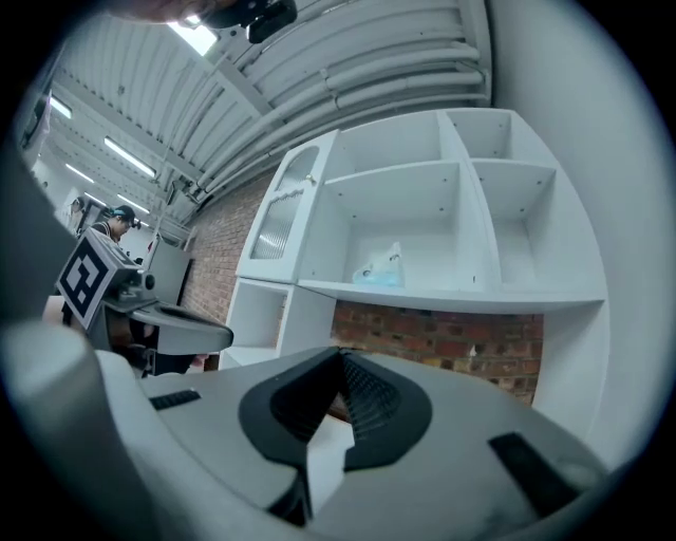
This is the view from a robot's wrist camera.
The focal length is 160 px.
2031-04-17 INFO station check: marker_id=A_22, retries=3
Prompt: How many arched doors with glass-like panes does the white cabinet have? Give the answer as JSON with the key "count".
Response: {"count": 1}

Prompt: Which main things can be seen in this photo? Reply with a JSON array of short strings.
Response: ["white shelving unit", "brick wall", "plastic bag", "gripper", "black-and-white square marker", "ceiling pipes", "ceiling lights", "person in a cap"]

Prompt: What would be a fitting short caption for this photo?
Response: A gripper facing a white shelving unit

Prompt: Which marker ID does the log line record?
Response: A_22

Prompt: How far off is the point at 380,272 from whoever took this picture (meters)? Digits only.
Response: 0.333

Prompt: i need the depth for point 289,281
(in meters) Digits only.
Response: 0.372

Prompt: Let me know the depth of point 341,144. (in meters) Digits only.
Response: 0.550

